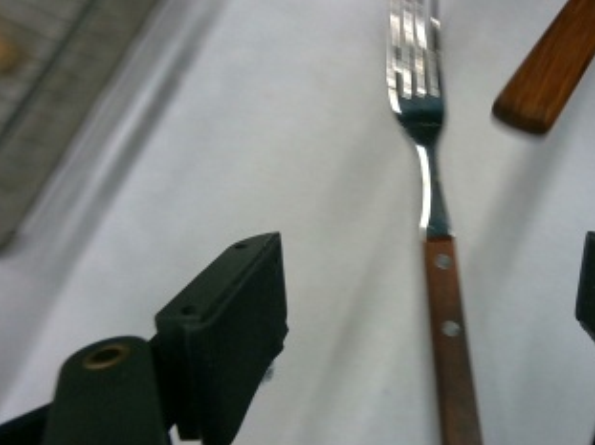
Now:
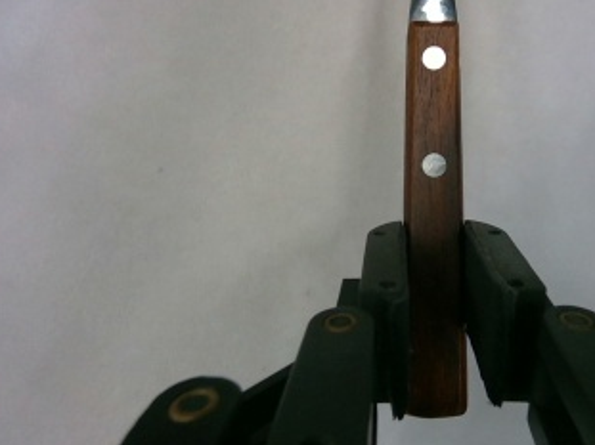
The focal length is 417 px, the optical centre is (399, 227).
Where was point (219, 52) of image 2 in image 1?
[312, 218]
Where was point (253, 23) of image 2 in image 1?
[334, 195]
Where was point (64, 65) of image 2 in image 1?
[206, 237]
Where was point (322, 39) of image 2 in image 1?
[383, 202]
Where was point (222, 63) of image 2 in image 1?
[315, 226]
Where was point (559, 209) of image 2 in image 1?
[564, 310]
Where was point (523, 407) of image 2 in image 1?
out of view
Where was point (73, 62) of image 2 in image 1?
[212, 234]
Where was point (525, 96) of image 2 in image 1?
[530, 230]
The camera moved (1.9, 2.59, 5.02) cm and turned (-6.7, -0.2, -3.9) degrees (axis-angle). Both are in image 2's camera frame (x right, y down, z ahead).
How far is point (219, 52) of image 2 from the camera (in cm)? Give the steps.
In image 1: (312, 218)
Lens distortion: small
Without the rotation = (312, 218) rotated by (6.7, 0.2, 3.9) degrees = (315, 163)
Shift in y = 163 − 52 = 111 px
Pixels from centre = 163 − 227 = -64 px
Depth = (focal length × move down − pixels from centre × move ahead) / shift = (417 × 2.59 − (-64) × 5.02) / 111 = (1080.03 − (-321.28)) / 111 = 1401.31 / 111 = 12.6 cm
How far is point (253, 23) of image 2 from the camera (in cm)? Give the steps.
In image 1: (334, 195)
Lens distortion: small
Without the rotation = (334, 195) rotated by (6.7, 0.2, 3.9) degrees = (338, 141)
Shift in y = 141 − 23 = 118 px
Pixels from centre = 141 − 227 = -86 px
Depth = (focal length × move down − pixels from centre × move ahead) / shift = (417 × 2.59 − (-86) × 5.02) / 118 = (1080.03 − (-431.72)) / 118 = 1511.75 / 118 = 12.8 cm
